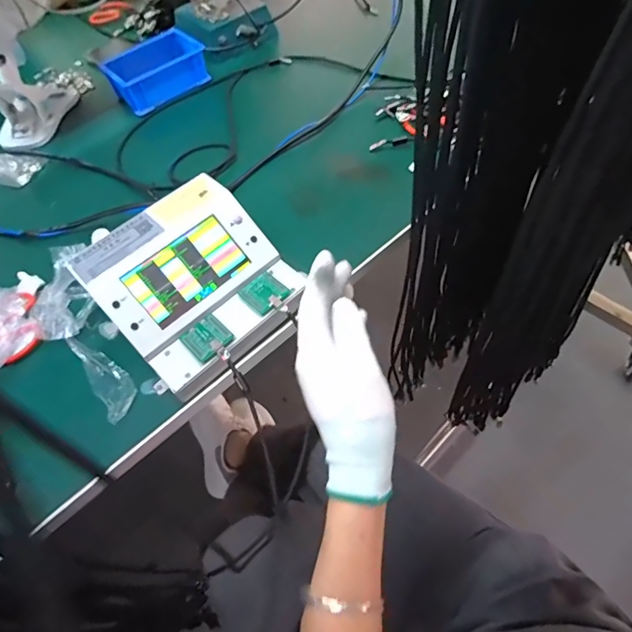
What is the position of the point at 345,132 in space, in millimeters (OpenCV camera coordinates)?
(41, -256, 629)

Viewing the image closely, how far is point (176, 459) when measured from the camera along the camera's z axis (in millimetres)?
1014

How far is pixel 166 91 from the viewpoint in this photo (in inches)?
27.89

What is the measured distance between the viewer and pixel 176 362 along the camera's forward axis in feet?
1.386

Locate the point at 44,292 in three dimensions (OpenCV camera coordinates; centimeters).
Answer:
(-30.5, -2.7, 50.6)

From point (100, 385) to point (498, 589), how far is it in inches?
17.38

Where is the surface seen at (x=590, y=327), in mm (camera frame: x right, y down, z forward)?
(712, 29, 1167)

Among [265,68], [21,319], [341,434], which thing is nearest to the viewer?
[341,434]

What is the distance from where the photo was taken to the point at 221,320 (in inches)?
17.35

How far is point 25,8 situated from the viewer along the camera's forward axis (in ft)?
2.063

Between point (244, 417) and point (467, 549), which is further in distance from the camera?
point (244, 417)

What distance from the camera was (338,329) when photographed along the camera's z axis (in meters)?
0.315

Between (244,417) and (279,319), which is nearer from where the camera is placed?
(279,319)

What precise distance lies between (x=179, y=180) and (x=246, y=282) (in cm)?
23.9

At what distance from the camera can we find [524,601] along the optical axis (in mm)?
443

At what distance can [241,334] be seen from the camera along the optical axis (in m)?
0.432

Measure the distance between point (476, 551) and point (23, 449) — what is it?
0.496 m

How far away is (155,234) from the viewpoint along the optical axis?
0.443 metres

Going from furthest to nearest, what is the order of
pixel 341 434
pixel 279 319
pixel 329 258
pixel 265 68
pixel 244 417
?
pixel 244 417 > pixel 265 68 > pixel 279 319 > pixel 329 258 > pixel 341 434

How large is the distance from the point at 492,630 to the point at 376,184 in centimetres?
48.5

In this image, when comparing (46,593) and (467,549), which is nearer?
(46,593)

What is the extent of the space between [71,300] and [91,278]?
0.314 ft

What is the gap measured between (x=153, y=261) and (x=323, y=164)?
278 millimetres
